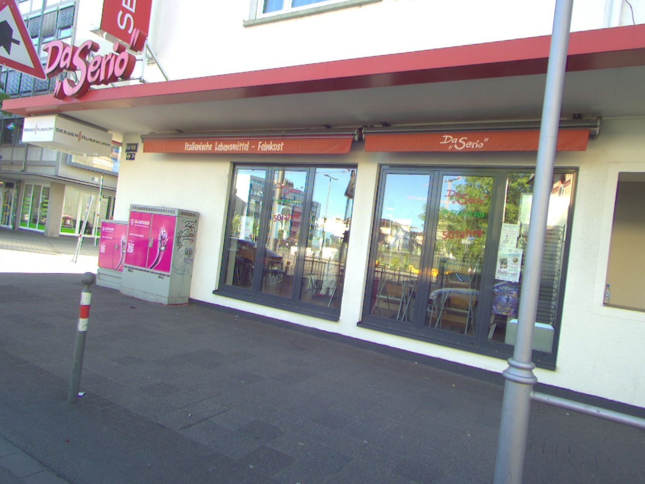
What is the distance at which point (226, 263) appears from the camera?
800 centimetres

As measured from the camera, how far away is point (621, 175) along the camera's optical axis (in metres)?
4.92

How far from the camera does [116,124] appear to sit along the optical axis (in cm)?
888

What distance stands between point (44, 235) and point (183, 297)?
21789 millimetres

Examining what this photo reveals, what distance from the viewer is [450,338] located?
5.80 meters

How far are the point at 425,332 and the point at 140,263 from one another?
5.57m

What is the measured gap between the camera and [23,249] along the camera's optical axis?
661 inches

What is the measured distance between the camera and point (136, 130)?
30.0ft

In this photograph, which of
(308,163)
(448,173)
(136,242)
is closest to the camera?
(448,173)

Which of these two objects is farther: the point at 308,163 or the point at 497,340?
the point at 308,163

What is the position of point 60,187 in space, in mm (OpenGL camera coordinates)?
(-15062, 3001, -25124)

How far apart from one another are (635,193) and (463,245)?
2.76m

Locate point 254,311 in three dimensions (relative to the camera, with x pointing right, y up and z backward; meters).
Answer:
(-1.18, -1.16, -7.43)

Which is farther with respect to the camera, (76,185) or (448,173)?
(76,185)

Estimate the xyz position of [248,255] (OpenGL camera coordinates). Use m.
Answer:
(-1.60, -0.28, -9.36)

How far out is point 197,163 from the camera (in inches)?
333

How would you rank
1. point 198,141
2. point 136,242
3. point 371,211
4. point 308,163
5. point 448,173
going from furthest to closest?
1. point 136,242
2. point 198,141
3. point 308,163
4. point 371,211
5. point 448,173

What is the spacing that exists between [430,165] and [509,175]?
1069mm

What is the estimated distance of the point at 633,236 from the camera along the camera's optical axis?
20.9 ft

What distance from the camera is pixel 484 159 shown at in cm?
563

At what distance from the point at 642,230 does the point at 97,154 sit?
10.4 meters

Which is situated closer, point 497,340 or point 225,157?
point 497,340

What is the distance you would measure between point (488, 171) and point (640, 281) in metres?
3.04
